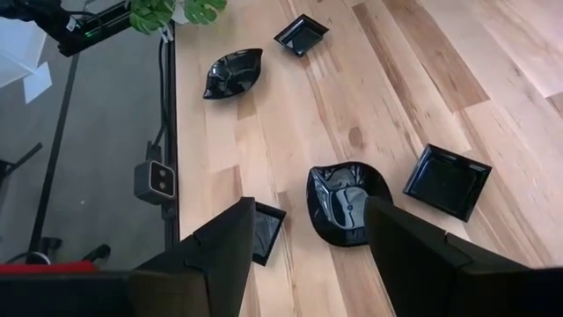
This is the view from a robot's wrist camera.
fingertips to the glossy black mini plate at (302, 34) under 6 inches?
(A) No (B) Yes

(A) No

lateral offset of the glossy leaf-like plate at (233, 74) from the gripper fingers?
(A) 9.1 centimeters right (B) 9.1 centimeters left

(B) 9.1 centimeters left

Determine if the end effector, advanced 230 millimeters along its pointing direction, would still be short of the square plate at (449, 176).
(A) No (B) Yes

(A) No

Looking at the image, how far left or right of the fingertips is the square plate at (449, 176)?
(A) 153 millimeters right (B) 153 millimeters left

(A) 153 millimeters right

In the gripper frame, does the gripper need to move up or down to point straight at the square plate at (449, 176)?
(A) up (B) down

(B) down

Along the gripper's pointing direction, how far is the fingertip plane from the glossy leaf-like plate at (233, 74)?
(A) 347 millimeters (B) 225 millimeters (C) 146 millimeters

(A) 347 millimeters

